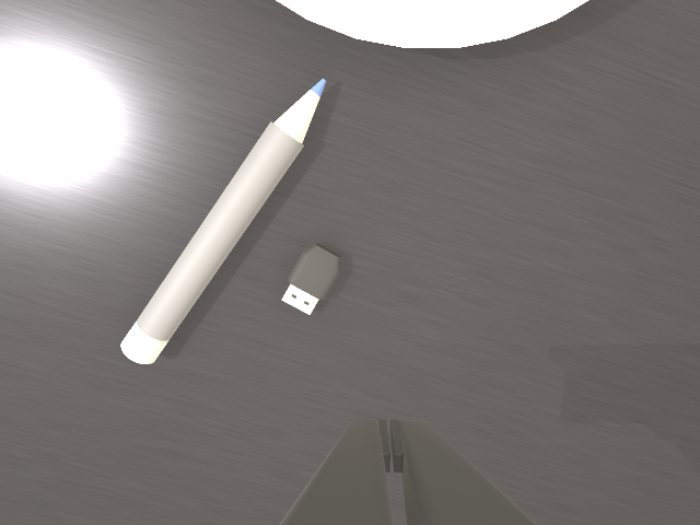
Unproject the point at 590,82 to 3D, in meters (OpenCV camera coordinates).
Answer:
(0.099, -0.074, 0.212)

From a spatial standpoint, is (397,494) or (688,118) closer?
(688,118)

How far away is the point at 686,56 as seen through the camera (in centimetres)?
21.0

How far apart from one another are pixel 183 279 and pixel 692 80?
226mm

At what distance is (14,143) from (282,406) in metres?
0.16

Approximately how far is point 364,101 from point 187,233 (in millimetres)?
94

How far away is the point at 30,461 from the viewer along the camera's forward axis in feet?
0.81

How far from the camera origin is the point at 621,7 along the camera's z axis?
206 mm

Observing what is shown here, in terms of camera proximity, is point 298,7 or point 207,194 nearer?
point 298,7

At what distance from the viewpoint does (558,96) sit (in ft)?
0.70

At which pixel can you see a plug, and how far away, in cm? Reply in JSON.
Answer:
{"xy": [312, 278], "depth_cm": 21.8}

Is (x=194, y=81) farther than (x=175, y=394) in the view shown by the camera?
No

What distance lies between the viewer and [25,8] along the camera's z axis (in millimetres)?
201

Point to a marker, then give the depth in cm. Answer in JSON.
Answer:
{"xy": [221, 230], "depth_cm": 20.6}

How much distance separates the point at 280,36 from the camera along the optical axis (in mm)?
205

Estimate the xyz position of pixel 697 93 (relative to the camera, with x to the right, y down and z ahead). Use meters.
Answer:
(0.144, -0.070, 0.214)

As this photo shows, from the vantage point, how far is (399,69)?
0.21 m

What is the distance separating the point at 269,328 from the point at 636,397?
177 mm

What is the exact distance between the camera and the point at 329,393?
0.791 ft
